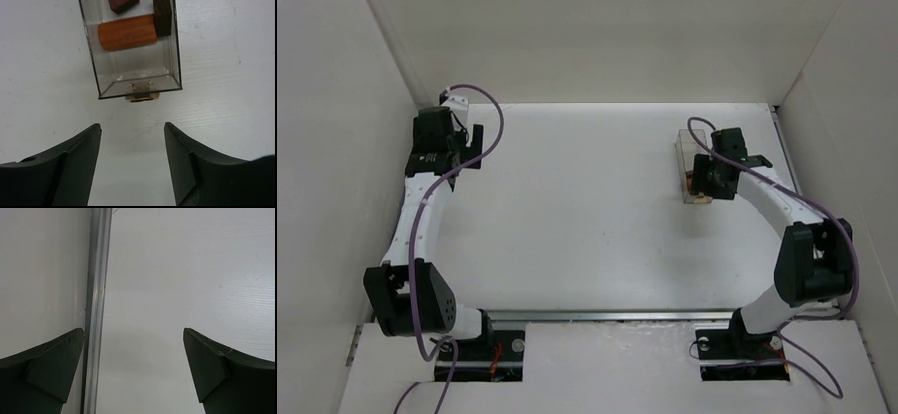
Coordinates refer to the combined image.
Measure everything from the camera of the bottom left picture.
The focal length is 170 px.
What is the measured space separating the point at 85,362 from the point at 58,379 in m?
0.38

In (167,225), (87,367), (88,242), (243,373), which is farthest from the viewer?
(88,242)

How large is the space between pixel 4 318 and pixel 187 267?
0.34m

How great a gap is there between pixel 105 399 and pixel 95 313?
20.7cm

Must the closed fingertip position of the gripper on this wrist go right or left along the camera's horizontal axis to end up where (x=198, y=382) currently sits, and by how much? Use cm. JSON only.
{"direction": "right", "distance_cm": 4.7}

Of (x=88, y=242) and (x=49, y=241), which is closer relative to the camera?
(x=49, y=241)

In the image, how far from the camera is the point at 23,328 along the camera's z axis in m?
0.30

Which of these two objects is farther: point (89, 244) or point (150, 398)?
point (89, 244)

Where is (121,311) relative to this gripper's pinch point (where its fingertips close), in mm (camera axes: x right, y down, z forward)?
(-33, -19, 236)

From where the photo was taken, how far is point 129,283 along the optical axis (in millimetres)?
382

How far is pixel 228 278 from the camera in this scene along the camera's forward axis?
1.034 feet

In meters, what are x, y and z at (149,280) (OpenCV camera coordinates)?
(0.023, -0.072, 0.366)

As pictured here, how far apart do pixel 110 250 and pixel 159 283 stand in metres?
0.15

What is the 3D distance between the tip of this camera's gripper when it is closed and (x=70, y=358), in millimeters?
54

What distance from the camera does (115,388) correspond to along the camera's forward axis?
38.4 cm

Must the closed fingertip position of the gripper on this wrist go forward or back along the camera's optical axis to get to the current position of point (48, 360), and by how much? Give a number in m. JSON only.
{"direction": "back", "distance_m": 0.055}

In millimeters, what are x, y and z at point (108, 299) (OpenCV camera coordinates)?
(-71, -33, 398)

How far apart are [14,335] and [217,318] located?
14.40 inches

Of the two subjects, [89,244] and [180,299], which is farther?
[89,244]

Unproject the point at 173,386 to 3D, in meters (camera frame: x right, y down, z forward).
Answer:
(0.070, 0.150, 0.343)

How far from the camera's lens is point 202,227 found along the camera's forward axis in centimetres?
33.3

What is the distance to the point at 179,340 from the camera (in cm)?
34.1

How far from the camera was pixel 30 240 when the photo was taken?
0.982 feet

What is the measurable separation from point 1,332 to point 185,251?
1.181 ft

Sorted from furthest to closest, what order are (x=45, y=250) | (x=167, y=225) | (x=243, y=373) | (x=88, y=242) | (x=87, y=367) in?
(x=88, y=242) > (x=87, y=367) > (x=167, y=225) > (x=45, y=250) > (x=243, y=373)

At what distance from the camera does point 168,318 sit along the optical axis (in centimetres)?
35.0

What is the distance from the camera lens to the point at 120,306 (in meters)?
0.39
